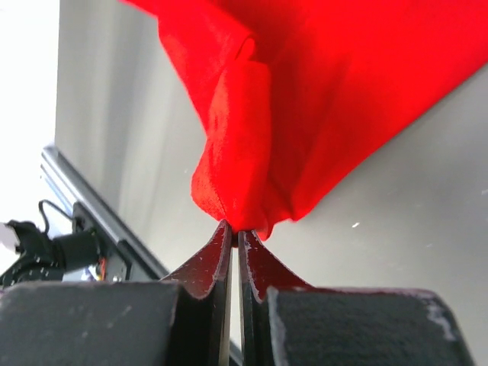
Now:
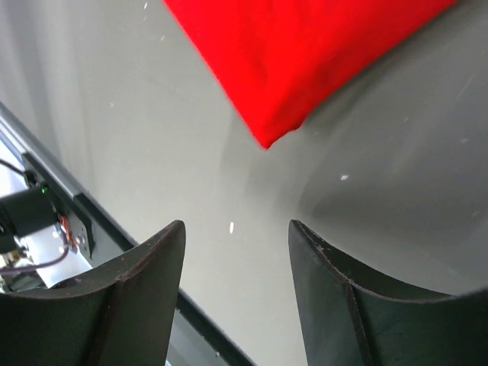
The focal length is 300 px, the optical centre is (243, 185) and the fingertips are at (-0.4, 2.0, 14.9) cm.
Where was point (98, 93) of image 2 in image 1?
[176, 161]
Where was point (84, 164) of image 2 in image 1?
[142, 213]
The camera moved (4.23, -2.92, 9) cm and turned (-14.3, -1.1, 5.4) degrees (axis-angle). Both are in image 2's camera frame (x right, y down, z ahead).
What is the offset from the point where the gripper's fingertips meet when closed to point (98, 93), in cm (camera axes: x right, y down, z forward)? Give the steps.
In image 1: (176, 161)
Lens distortion: small
With the camera's turn undone = (176, 161) rotated by (14.3, 1.1, -5.4) degrees = (173, 89)
Parallax in x = 173 - 98 = 75 px
Pixels from centre = 173 - 243 = -70 px
Depth = (focal length · move right - pixels from centre · move ahead) / parallax = (300 · 4.23 - (-70) · 9) / 75 = (1269 - (-630)) / 75 = 1899 / 75 = 25.3 cm
Right of the camera ≈ -12.4 cm
Down from the camera ≈ -7.9 cm
Offset = (right, down, depth) - fingertips = (-12.4, -7.9, 25.3) - (-0.4, 2.0, 14.9) = (-12.0, -9.9, 10.4) cm
Between the fingers? no
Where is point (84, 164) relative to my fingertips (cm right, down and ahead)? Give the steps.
In image 1: (142, 213)
Lens distortion: small
With the camera's turn undone = (142, 213) rotated by (14.3, 1.1, -5.4) degrees = (148, 147)
Parallax in x = 148 - 84 = 64 px
Pixels from centre = 148 - 243 = -95 px
Depth = (focal length · move right - pixels from centre · move ahead) / parallax = (300 · 4.23 - (-95) · 9) / 64 = (1269 - (-855)) / 64 = 2124 / 64 = 33.2 cm
Right of the camera ≈ -17.9 cm
Down from the camera ≈ -2.4 cm
Offset = (right, down, depth) - fingertips = (-17.9, -2.4, 33.2) - (-0.4, 2.0, 14.9) = (-17.5, -4.4, 18.3) cm
Between the fingers? no
